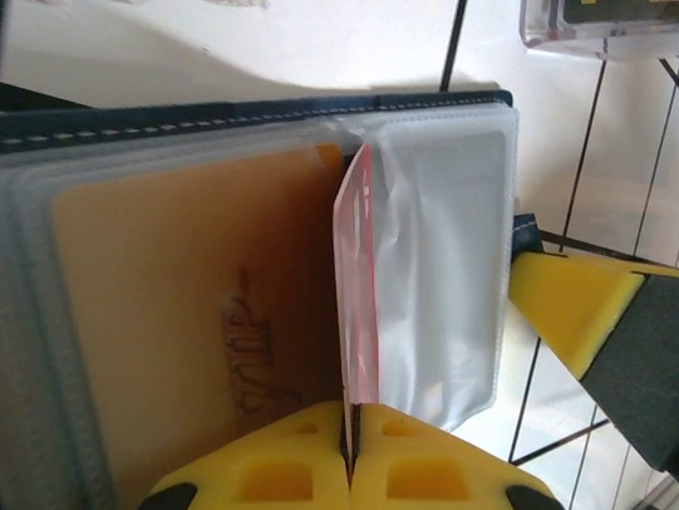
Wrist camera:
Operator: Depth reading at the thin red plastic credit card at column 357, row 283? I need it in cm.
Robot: 10.1 cm
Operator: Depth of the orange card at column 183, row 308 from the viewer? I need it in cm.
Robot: 8.2 cm
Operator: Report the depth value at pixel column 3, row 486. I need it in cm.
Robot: 7.2 cm
